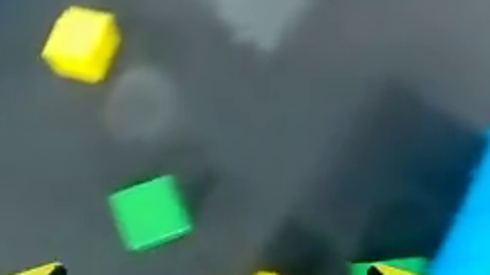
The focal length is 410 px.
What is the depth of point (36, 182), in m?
0.222
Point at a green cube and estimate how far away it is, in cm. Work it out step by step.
Pixel: (151, 217)
Edge pixels: (118, 225), (183, 202)
Span in the image = sqrt((183 - 118)**2 + (225 - 202)**2) = 69 px
Physical span ~ 3.3 cm
Distance from the camera = focal length * physical span / span in the image = 410 * 3.3 / 69 = 19.6 cm
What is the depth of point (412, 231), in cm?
22.1
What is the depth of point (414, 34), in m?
0.265
